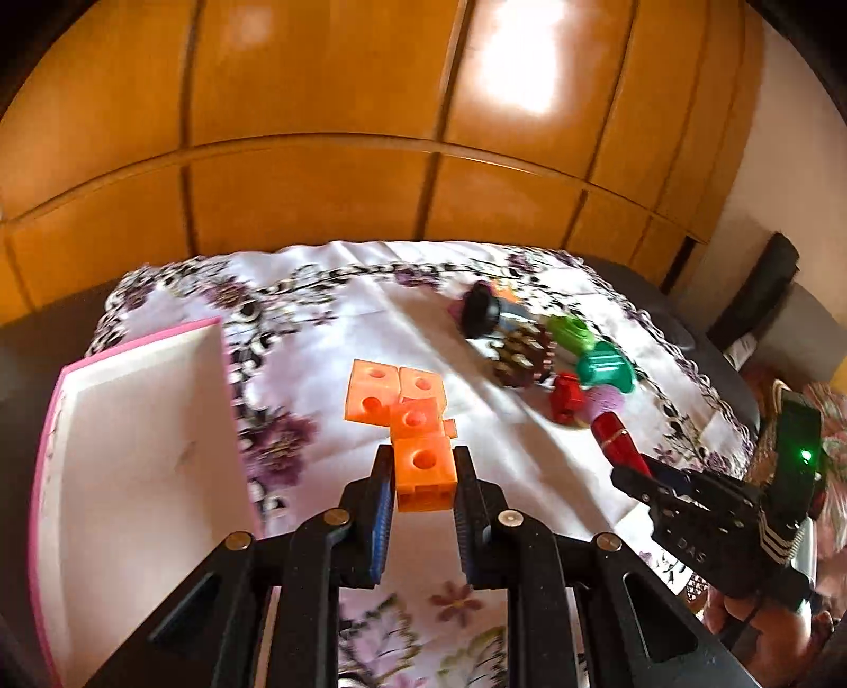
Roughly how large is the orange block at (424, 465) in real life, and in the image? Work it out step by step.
True span ~ 2.5 cm
Edge pixels: (422, 436), (428, 511)
Apparent span = sqrt((428 - 422)**2 + (511 - 436)**2) = 75 px
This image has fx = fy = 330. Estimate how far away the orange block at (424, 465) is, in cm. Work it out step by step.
Distance = focal length * true span / apparent span = 330 * 2.5 / 75 = 11.0 cm
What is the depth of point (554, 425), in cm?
26.5
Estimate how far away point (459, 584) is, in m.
0.156
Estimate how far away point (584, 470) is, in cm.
23.4
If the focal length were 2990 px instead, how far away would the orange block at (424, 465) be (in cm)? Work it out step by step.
Distance = focal length * true span / apparent span = 2990 * 2.5 / 75 = 99.7 cm
